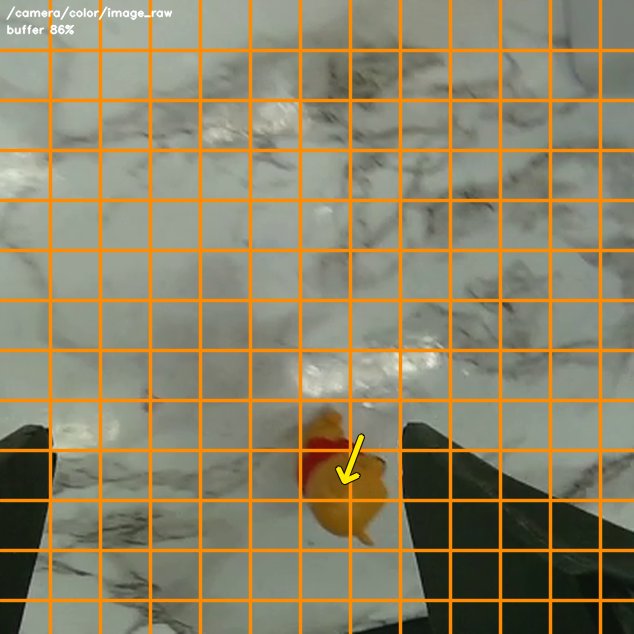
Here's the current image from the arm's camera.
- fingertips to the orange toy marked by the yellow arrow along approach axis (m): 0.021
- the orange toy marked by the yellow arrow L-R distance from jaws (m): right by 0.035
